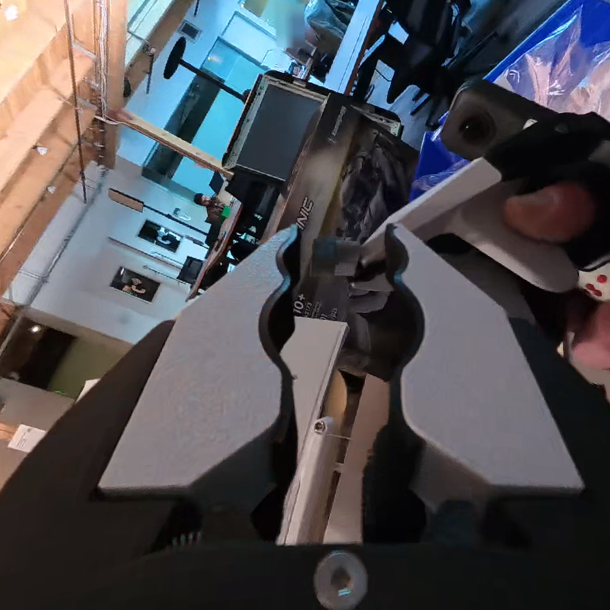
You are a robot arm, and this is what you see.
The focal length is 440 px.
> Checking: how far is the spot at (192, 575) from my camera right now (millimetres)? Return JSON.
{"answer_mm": 53}
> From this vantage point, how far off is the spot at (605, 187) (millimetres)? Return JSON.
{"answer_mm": 147}
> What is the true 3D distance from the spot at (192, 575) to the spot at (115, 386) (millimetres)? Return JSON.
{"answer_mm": 39}
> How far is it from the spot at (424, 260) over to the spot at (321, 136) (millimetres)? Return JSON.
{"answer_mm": 620}
